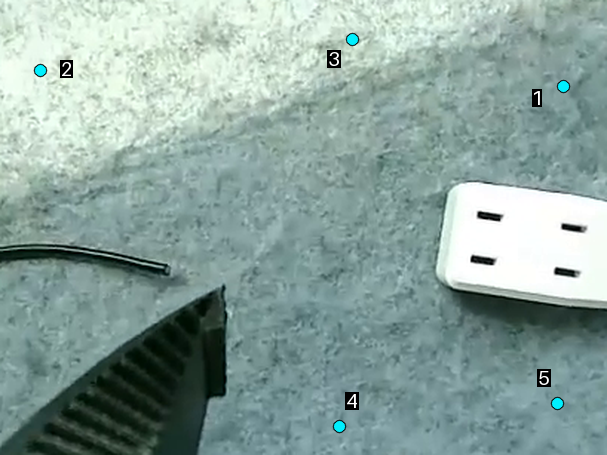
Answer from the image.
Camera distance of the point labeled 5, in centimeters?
~18.8 cm.
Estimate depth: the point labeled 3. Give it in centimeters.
~19.6 cm.
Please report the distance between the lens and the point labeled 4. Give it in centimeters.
~19.3 cm.
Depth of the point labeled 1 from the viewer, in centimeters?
~18.9 cm.
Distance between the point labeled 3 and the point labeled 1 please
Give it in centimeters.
~6.0 cm.
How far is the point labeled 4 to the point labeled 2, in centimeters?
~14.1 cm.
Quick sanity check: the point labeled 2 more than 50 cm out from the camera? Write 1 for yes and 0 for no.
0
